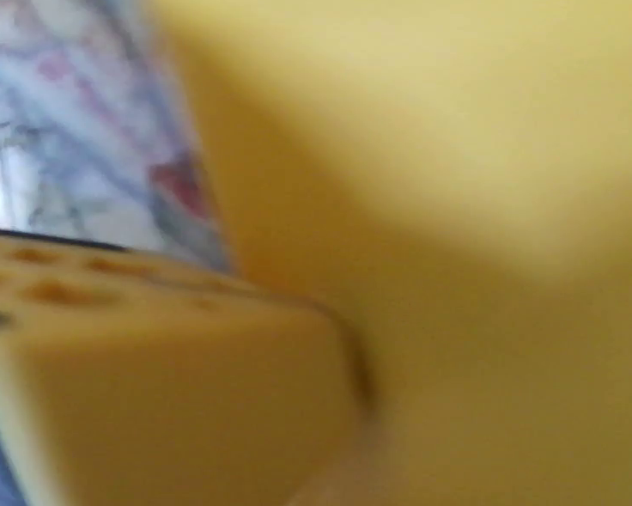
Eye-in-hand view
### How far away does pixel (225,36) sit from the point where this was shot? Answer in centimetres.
6.8cm

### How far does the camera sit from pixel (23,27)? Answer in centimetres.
11.2cm

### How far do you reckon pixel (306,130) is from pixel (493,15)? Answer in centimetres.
2.6cm

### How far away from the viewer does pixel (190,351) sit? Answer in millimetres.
48mm

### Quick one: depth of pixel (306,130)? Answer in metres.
0.064m

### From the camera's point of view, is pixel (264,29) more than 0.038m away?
Yes

